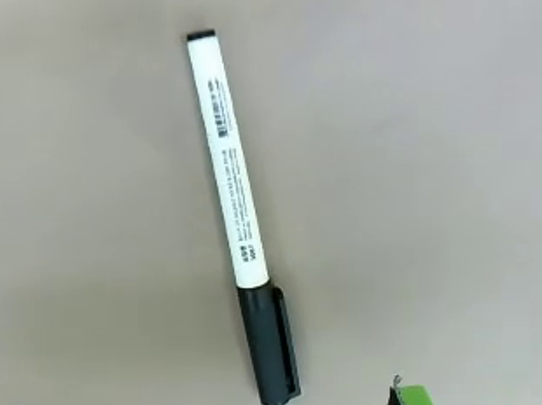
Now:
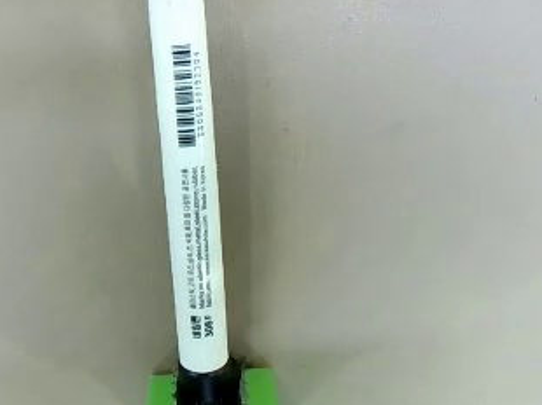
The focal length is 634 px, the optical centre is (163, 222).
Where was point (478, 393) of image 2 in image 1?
[446, 307]
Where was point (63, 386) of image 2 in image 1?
[164, 313]
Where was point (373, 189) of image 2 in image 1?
[359, 164]
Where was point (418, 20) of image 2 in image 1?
[378, 60]
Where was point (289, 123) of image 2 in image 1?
[306, 125]
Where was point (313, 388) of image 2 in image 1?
[332, 305]
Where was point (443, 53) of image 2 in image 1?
[395, 78]
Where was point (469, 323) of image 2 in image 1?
[431, 254]
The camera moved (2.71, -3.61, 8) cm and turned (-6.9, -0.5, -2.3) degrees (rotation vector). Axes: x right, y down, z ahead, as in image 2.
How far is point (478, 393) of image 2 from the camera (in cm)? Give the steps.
In image 1: (446, 307)
Lens distortion: too large to triangulate
Depth by eye ≈ 15.3 cm
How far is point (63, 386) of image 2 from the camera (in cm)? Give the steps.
In image 1: (164, 313)
Lens distortion: too large to triangulate
Depth by eye ≈ 15.7 cm
